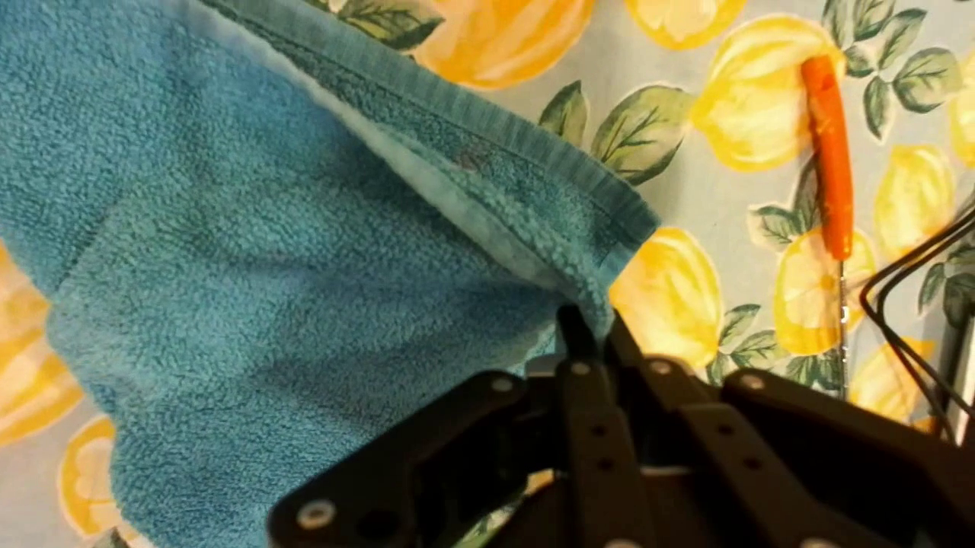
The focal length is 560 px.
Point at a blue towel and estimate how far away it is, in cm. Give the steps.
Location: (266, 320)
Endpoints: (27, 274), (618, 274)
Size in pixels = 618 - 27 = 591 px
Real size ~ 21.1 cm
Distance = focal length * real size / size in pixels = 560 * 21.1 / 591 = 20.0 cm
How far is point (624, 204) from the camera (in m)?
0.235
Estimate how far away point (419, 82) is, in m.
0.202
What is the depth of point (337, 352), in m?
0.197
